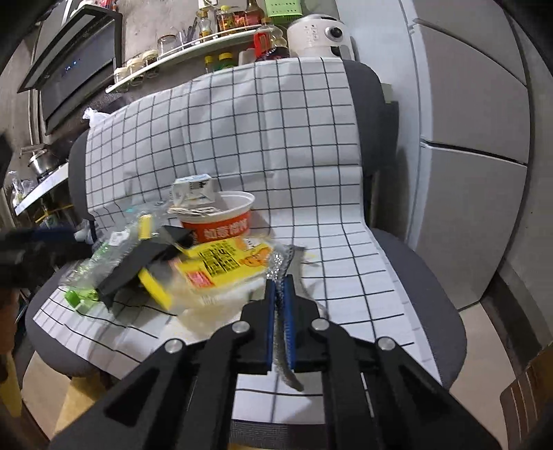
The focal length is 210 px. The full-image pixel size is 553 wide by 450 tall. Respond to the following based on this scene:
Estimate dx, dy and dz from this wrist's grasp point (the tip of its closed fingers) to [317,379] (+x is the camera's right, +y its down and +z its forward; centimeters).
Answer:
(3.5, 9.1, 2.4)

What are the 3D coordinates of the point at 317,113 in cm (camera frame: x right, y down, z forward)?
(7.7, -22.4, 34.5)

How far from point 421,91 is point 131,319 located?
24.49 inches

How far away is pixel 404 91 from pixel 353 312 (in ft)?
1.569

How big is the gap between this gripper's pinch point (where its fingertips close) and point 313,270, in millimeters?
169

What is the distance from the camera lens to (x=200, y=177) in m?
0.334

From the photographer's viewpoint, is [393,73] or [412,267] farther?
[393,73]

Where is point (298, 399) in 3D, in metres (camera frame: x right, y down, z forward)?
(0.019, 0.138, 0.138)

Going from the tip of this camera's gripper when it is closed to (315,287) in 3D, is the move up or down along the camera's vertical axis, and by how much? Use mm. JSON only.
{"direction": "down", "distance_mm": 31}

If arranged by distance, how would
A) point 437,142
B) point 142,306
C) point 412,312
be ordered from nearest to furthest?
1. point 412,312
2. point 142,306
3. point 437,142

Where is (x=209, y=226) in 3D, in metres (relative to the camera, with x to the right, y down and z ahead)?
(-0.099, -0.011, 0.307)

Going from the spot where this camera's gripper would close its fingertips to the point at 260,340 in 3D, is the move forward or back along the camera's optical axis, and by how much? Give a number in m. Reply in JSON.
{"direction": "back", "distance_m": 0.054}

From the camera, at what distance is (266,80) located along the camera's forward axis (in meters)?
0.341

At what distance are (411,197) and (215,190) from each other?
0.448 m

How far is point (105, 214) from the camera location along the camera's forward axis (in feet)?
1.422

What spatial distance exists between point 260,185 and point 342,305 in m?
0.272

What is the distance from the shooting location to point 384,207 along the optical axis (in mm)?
546

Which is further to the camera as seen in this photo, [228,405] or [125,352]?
[125,352]

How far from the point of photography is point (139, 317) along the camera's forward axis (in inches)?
8.56

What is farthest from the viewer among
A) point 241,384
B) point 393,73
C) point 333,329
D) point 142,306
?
point 393,73

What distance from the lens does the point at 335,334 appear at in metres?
0.071

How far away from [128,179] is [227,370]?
497mm

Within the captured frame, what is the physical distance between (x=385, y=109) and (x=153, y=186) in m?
0.512

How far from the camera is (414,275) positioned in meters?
0.237

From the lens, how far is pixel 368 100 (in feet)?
1.059

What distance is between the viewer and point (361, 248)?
318 millimetres

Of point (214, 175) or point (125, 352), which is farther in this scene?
point (214, 175)
